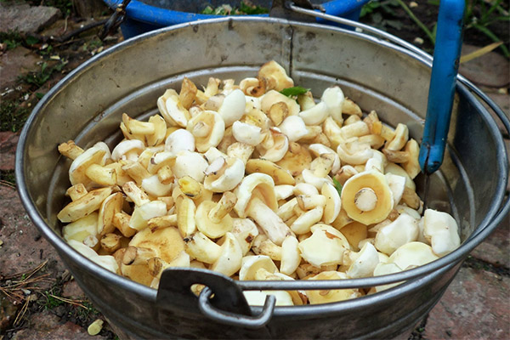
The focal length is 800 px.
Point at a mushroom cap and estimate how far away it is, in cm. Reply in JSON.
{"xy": [378, 191], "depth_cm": 53.0}
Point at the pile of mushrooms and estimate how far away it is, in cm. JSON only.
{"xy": [255, 190], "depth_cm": 53.8}
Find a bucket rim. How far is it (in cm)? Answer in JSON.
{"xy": [246, 286], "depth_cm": 39.7}
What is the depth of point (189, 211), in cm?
50.3
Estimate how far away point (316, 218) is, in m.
0.527
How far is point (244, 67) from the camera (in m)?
0.633
